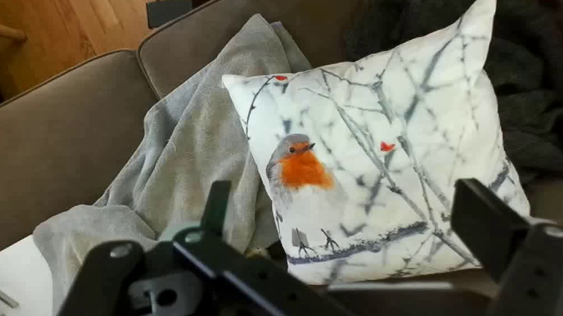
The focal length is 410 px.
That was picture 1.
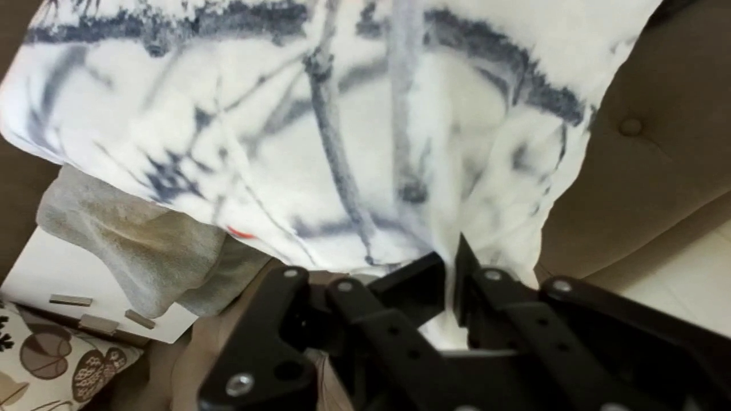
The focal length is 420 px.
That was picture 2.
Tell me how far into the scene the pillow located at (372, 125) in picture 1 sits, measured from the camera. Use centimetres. 61.8 cm
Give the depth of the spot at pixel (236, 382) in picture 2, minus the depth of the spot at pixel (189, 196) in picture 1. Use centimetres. -76.6 cm
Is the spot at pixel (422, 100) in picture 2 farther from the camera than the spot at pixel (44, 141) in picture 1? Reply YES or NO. NO
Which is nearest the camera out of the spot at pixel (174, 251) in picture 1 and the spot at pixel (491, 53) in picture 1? the spot at pixel (174, 251) in picture 1
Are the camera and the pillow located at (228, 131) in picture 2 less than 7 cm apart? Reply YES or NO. NO
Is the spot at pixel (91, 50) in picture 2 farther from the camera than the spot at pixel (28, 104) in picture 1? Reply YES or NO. NO
